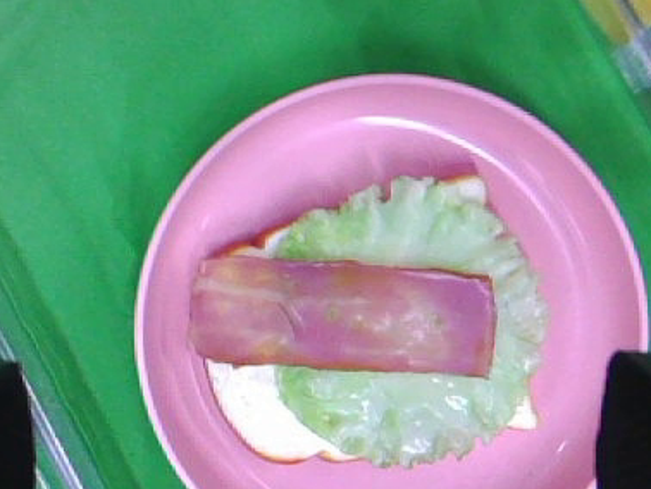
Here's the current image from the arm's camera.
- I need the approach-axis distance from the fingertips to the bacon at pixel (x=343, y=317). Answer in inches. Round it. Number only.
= 8
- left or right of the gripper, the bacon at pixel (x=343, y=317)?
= right
